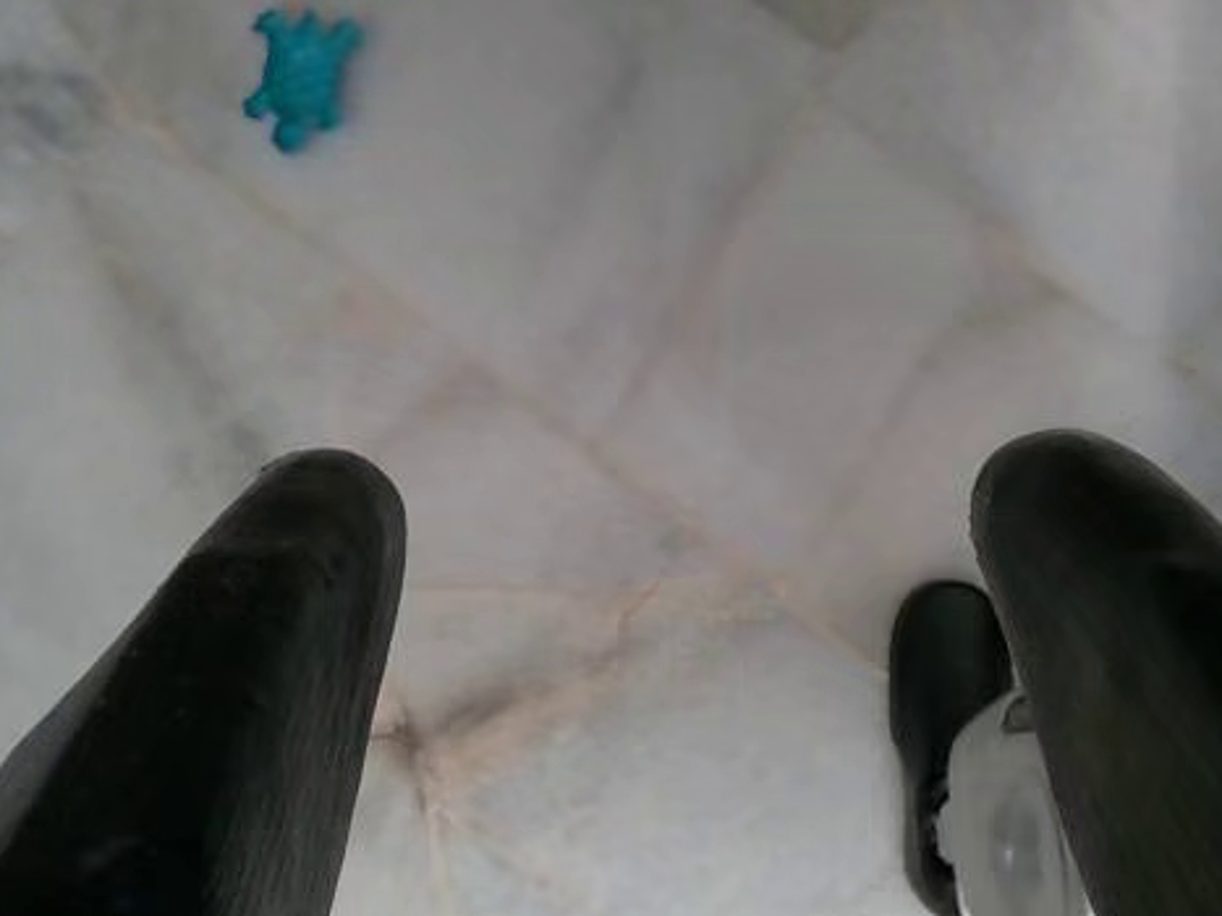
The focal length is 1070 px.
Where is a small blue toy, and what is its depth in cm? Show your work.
Position in the image: (307, 61)
Edges: (282, 149), (312, 14)
Size in pixels = √((312 - 282)² + (149 - 14)²) = 138 px
Real size ≈ 9.1 cm
Depth = focal length · real size / size in pixels = 1070 · 9.1 / 138 = 70.6 cm
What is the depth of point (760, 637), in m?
0.651
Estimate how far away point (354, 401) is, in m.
0.688
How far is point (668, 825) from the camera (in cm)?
65.3
